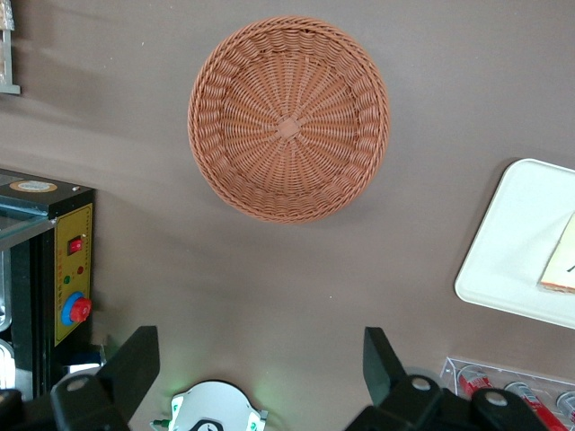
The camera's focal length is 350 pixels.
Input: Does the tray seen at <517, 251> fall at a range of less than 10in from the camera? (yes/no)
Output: no
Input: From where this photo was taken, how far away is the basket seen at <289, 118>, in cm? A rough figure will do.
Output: approximately 54cm
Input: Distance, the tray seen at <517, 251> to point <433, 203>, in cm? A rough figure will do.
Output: approximately 18cm
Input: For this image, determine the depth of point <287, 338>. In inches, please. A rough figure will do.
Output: approximately 27in
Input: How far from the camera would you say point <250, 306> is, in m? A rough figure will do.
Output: approximately 0.66m
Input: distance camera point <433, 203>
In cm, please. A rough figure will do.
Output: approximately 59cm
